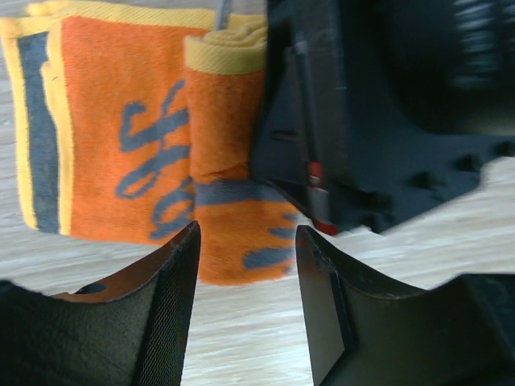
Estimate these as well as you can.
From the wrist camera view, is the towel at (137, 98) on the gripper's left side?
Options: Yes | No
Yes
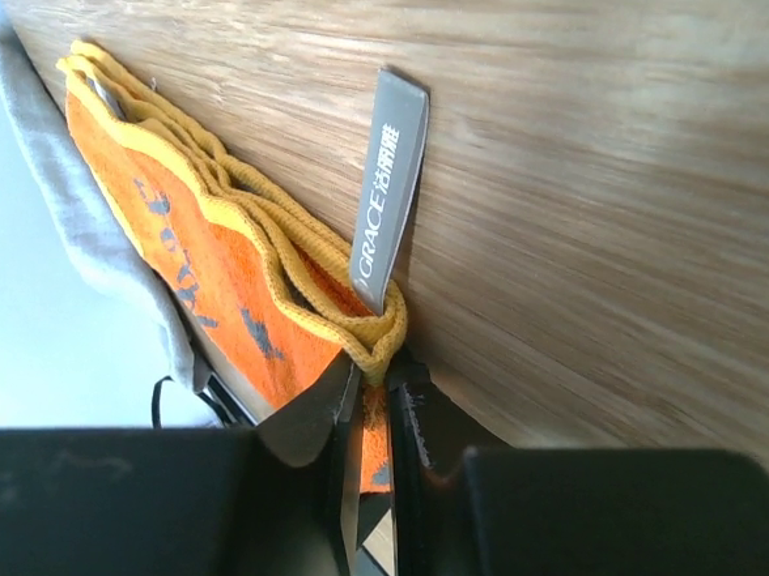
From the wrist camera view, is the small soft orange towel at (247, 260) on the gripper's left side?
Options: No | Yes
Yes
